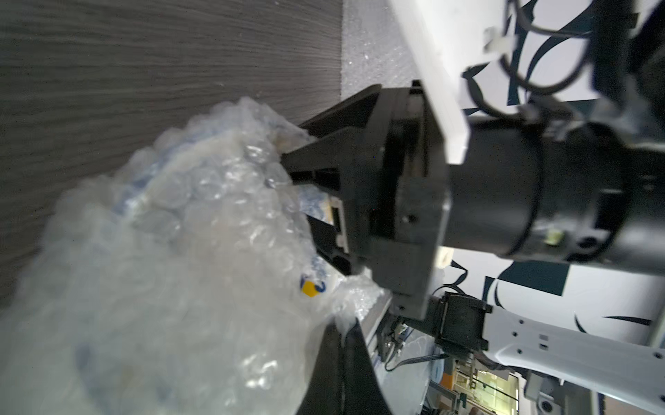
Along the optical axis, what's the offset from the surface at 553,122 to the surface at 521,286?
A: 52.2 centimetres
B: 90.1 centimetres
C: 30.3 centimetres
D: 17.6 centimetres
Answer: A: 52.2 centimetres
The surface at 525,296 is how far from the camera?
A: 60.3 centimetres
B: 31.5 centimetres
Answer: A: 60.3 centimetres
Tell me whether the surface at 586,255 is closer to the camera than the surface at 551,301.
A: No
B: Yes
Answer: B: Yes
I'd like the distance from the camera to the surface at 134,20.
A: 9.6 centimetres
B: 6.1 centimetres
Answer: A: 9.6 centimetres
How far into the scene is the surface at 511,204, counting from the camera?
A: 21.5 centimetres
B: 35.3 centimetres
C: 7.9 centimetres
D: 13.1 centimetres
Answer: C: 7.9 centimetres
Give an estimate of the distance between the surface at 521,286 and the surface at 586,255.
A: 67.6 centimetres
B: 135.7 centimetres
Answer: A: 67.6 centimetres
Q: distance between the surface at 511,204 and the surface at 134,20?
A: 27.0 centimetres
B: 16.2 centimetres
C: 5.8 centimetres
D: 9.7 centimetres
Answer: B: 16.2 centimetres
